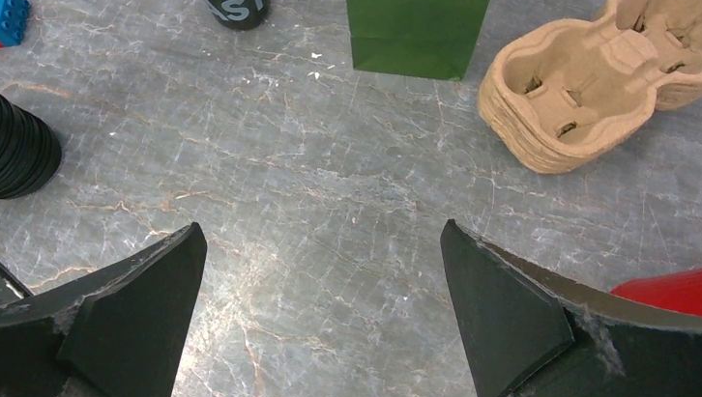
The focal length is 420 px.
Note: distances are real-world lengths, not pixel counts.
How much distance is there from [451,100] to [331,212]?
0.525ft

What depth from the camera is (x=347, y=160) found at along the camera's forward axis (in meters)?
0.39

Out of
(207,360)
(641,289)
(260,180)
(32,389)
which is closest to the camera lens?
(32,389)

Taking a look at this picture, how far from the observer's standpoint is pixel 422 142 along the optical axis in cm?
39.5

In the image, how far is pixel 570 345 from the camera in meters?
0.07

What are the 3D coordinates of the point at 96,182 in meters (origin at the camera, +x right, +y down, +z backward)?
(-0.255, -0.016, -0.402)

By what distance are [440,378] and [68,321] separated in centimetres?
31.1

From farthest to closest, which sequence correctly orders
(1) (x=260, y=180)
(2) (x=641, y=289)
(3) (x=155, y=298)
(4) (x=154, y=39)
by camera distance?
(4) (x=154, y=39), (1) (x=260, y=180), (2) (x=641, y=289), (3) (x=155, y=298)

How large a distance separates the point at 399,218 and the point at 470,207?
0.06m

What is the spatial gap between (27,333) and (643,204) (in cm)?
42.7

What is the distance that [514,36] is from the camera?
1.401ft

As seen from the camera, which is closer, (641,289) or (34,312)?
(34,312)

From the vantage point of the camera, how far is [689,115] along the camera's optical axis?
0.39 metres

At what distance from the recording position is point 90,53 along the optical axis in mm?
452

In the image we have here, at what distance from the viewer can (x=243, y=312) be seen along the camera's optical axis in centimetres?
35.5

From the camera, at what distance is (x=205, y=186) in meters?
0.39

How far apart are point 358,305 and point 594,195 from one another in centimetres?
22.5

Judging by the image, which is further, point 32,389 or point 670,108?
point 670,108

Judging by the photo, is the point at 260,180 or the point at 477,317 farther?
the point at 260,180

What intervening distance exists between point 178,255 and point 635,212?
0.38 m

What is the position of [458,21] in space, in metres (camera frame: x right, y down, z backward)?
(0.086, -0.142, -0.336)

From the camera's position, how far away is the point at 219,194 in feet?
1.28

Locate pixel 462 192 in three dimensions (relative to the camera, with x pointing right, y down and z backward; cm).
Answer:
(9.9, -0.5, -37.9)
